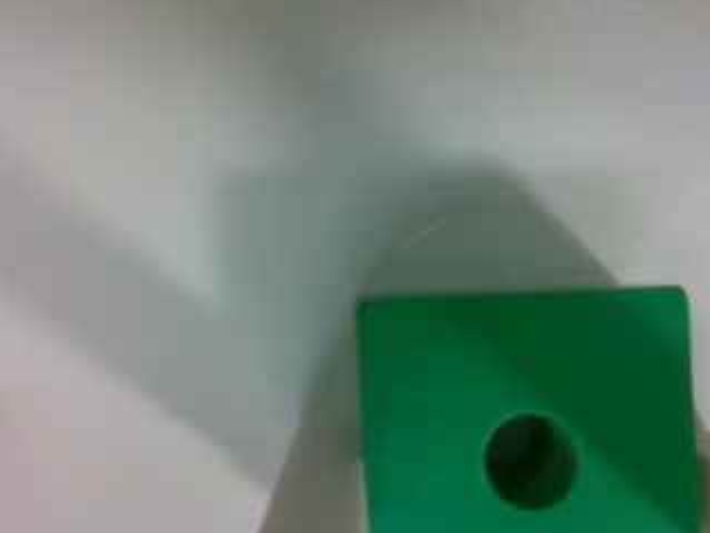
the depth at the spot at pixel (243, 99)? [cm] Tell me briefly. Around 15.2cm.
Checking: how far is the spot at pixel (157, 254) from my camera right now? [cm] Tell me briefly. Somewhere near 15.1cm.
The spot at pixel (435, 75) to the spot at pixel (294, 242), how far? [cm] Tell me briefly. Around 4.8cm, point to point.
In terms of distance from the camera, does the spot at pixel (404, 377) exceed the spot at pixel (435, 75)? No
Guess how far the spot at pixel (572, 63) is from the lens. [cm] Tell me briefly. Estimated at 15.2cm.
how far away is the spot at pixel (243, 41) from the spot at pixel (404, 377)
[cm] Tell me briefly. ~8.3cm
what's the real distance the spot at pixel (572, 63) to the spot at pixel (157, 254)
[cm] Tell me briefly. Roughly 10.0cm.
